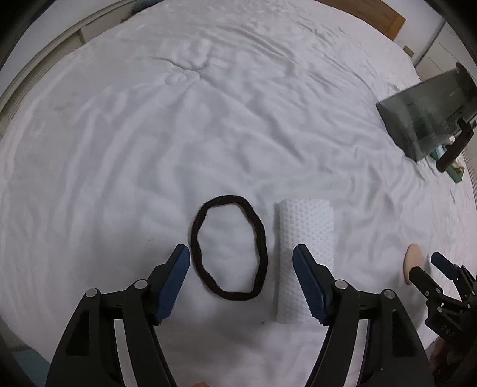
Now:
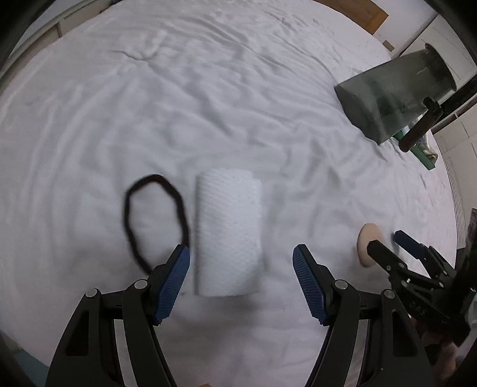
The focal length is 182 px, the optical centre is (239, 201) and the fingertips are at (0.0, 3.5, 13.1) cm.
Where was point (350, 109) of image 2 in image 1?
[390, 128]
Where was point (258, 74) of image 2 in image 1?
[313, 94]
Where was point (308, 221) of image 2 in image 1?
[369, 247]
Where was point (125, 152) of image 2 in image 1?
[195, 174]
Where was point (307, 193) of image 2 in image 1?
[368, 220]
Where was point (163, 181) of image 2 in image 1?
[244, 204]
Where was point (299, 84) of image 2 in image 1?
[349, 105]
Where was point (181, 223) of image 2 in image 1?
[259, 250]
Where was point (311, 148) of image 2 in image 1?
[369, 175]
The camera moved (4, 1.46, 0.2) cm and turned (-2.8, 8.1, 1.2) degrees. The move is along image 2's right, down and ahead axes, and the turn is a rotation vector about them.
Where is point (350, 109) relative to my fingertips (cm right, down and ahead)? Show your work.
Match in image 1: (390, 128)
Lens distortion: too large to triangulate
Estimated depth ≈ 21.5 cm
Right of the camera ≈ 17.1 cm
Down from the camera ≈ -14.2 cm
From the fingertips = (right, down, depth) − fingertips = (17.1, -14.2, 21.5) − (0.0, 3.5, 13.1) = (17.1, -17.7, 8.4) cm
Would closing now pinch that exact spot? no
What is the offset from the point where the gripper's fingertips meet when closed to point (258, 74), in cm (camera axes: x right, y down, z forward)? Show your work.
Match in image 1: (313, 94)
Lens distortion: too large to triangulate
Estimated depth ≈ 18.4 cm
Right of the camera ≈ 2.3 cm
Down from the camera ≈ -15.7 cm
From the fingertips = (right, down, depth) − fingertips = (2.3, -15.7, 18.4) − (0.0, 3.5, 13.1) = (2.3, -19.2, 5.3) cm
Would closing now pinch that exact spot? no
